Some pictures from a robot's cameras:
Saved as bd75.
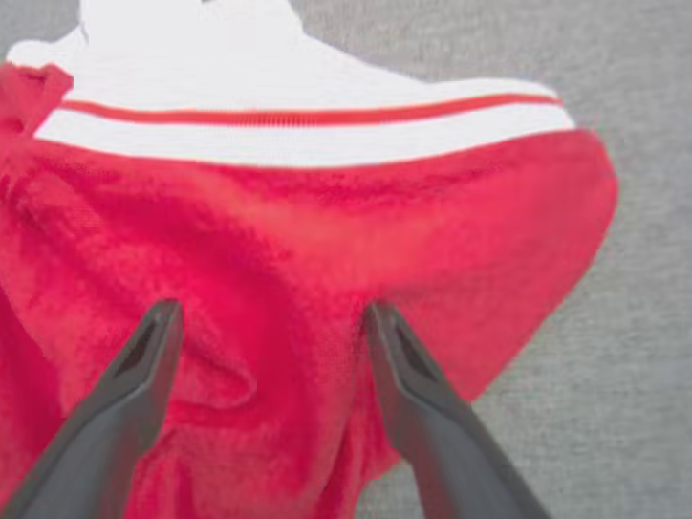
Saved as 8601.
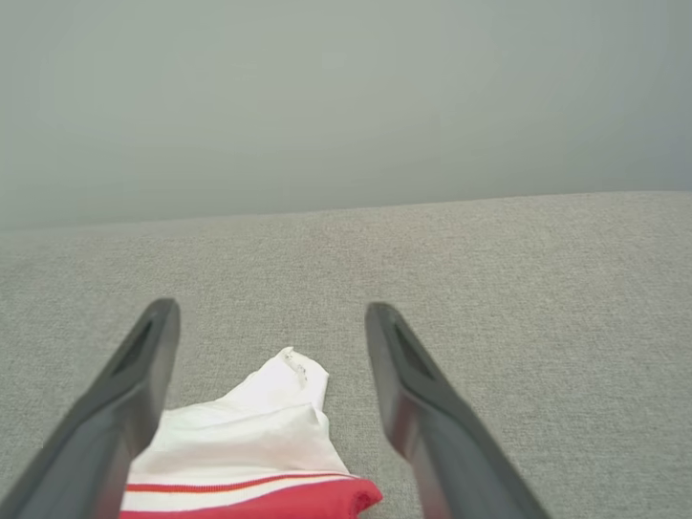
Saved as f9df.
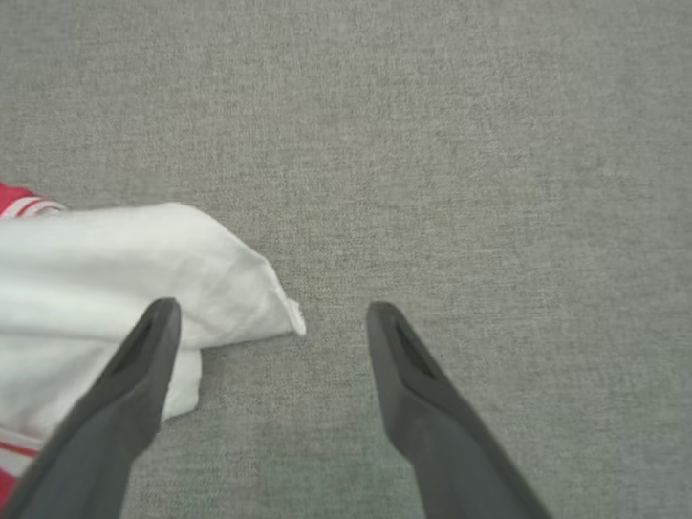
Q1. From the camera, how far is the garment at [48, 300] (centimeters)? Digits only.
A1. 11.3

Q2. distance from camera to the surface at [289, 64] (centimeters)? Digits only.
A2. 18.7

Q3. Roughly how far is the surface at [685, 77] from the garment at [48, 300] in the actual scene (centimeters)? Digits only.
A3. 24.4

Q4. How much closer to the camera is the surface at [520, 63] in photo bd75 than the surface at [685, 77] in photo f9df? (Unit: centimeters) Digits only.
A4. 3.9

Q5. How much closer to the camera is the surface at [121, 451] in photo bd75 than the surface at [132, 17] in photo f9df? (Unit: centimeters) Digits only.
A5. 12.0

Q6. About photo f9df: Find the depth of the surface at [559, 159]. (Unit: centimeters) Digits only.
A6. 18.7

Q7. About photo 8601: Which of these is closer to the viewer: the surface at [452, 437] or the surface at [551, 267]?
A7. surface at [452, 437]

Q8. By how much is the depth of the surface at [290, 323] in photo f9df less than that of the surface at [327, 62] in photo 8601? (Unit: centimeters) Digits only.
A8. 43.7

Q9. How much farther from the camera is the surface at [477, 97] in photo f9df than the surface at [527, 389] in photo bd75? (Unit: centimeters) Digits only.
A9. 5.3

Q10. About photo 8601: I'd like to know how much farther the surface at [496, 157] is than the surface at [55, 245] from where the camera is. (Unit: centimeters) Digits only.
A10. 21.9

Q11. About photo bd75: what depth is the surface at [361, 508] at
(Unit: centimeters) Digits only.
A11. 13.1

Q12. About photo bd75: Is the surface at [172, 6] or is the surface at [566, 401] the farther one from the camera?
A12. surface at [172, 6]

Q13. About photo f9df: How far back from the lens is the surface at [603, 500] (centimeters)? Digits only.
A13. 15.7

